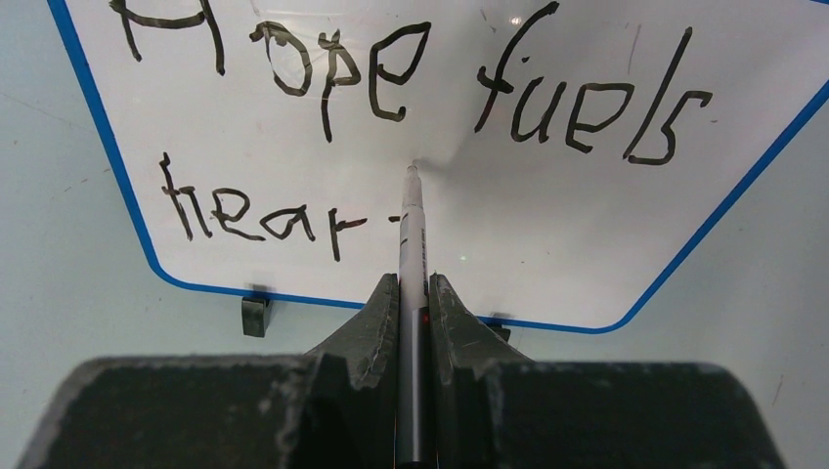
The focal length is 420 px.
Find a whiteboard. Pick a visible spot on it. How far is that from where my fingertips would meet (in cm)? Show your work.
Where the fingertips would meet: at (416, 284), depth ≈ 14.9 cm
Whiteboard: at (591, 117), depth ≈ 17.7 cm
Ahead = object depth − fingertip depth = 17.7 − 14.9 = 2.8 cm
Right of the fingertips ≈ 7.4 cm
Down from the fingertips ≈ -6.7 cm
Straight-line distance = √(ahead² + right² + down²) = √(2.8² + 7.4² + (-6.7)²) = 10.4 cm
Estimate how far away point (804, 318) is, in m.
0.329
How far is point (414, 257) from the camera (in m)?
0.147
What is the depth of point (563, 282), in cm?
25.0
